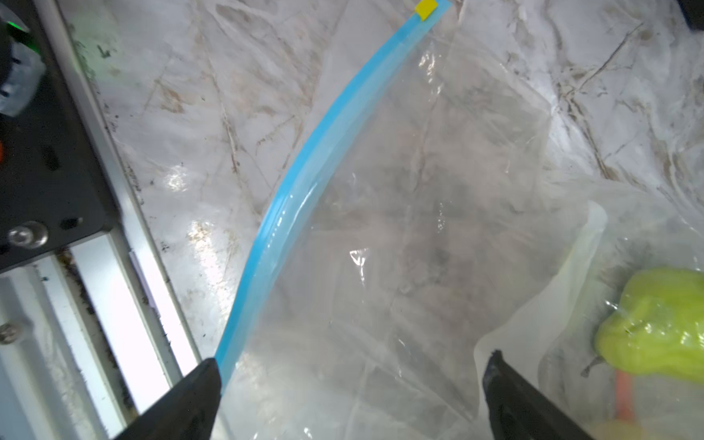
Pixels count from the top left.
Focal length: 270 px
Need depth of the zip-top bag at (390, 229) from the camera.
1) 43 millimetres 2) 89 millimetres 3) 188 millimetres
=> 3
Give me the depth of the spot at pixel (290, 5).
1) 178 millimetres 2) 110 millimetres 3) 68 millimetres
=> 1
Give the 3D distance separating the spot at pixel (521, 432) and the zip-top bag at (390, 229).
1) 122 millimetres 2) 174 millimetres
=> 1
Estimate the real-world distance between the spot at pixel (140, 67) and the spot at pixel (301, 13).
1) 362 millimetres 2) 56 millimetres 3) 195 millimetres 4) 105 millimetres
=> 4
I want to know how far the spot at pixel (301, 13) is from the camera.
1) 179 millimetres 2) 373 millimetres
=> 1
Along the viewing direction, how far away is the spot at pixel (361, 328)?
1) 67 millimetres 2) 183 millimetres 3) 111 millimetres
=> 2
Which is farther out, the spot at pixel (457, 62) or the spot at pixel (140, 67)?
1) the spot at pixel (457, 62) 2) the spot at pixel (140, 67)
=> 1
